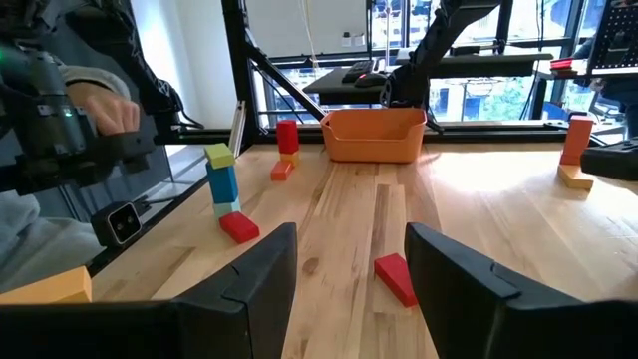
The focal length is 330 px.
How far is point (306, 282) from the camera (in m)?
0.346
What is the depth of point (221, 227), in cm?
45.7
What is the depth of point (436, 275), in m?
0.083
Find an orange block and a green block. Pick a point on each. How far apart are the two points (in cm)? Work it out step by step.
Orange block: pixel (581, 124), depth ≈ 51.8 cm
Green block: pixel (220, 156), depth ≈ 41.8 cm
Offset in the image plane ≈ 55.1 cm
Depth offset = 51.8 - 41.8 = 10.0 cm
Distance = √(offset in the image plane² + depth offset²) = √(55.1² + 10.0²) = 56.0 cm
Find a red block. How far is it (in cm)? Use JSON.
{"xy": [391, 265], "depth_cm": 33.9}
